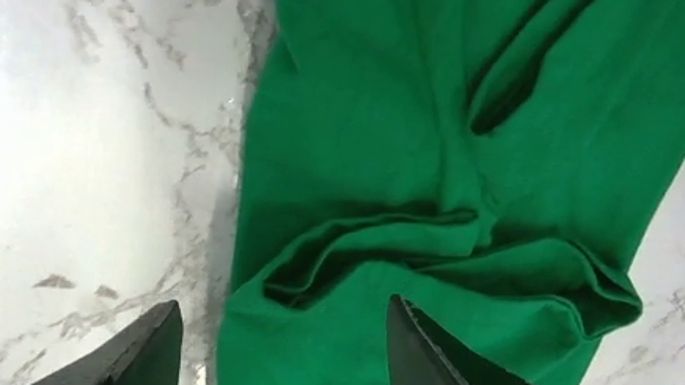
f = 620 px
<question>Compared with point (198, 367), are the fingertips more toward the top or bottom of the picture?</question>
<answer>The fingertips are closer to the top edge than point (198, 367).</answer>
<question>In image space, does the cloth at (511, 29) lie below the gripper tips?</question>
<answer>No.</answer>
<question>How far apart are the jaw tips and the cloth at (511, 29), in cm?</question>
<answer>The fingertips are 14.4 cm from the cloth at (511, 29).</answer>
